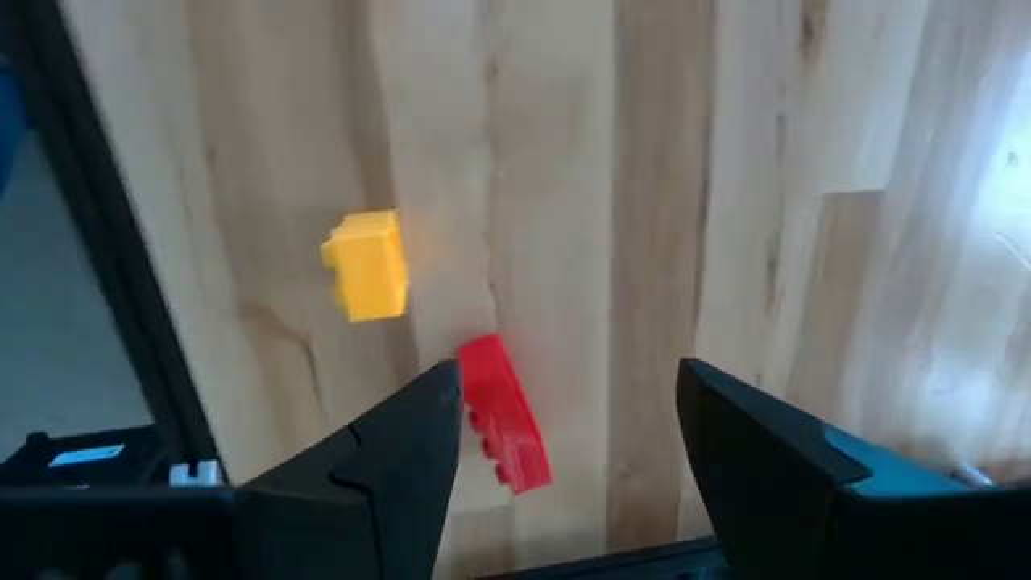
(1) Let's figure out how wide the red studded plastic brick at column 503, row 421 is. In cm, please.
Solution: 2.6
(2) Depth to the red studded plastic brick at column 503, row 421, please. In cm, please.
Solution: 21.7
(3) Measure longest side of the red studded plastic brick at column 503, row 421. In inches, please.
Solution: 2.8
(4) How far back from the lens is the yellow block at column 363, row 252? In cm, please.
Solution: 18.2
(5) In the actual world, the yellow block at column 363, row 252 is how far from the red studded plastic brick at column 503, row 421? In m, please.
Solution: 0.090
